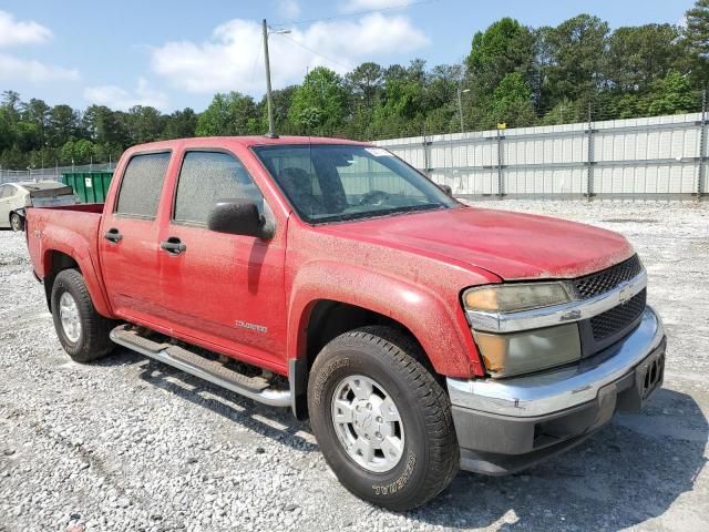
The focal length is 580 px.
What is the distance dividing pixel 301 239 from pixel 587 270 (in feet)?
4.77

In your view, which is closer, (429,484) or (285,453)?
(429,484)

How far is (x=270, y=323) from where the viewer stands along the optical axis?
3.35 m

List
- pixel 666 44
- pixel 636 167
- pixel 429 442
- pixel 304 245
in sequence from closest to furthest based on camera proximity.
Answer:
pixel 429 442 < pixel 304 245 < pixel 636 167 < pixel 666 44

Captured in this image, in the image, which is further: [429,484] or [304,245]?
[304,245]

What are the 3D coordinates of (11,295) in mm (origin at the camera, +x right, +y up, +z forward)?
(-5027, -430, 8562)

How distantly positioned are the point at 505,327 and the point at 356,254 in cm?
85

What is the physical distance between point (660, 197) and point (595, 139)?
275 cm

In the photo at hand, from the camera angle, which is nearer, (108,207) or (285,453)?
(285,453)

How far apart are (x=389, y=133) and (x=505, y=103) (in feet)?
117

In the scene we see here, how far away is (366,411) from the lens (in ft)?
9.45

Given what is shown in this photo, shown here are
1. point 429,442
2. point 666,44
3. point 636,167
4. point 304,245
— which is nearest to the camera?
point 429,442

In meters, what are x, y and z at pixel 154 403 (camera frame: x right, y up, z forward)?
(-1.51, -1.04, 4.40)

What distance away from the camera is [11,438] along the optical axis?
13.0ft

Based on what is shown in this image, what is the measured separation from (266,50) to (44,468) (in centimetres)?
2654

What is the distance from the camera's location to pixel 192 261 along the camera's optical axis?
378cm

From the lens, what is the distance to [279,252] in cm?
326

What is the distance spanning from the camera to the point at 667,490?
9.83 feet

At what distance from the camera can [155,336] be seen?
4.82 meters

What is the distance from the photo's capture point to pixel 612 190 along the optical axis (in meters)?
18.7

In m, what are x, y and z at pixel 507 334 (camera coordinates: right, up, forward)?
(0.64, -0.29, 2.45)

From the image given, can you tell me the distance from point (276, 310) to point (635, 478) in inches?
84.4

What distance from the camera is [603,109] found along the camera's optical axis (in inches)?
761
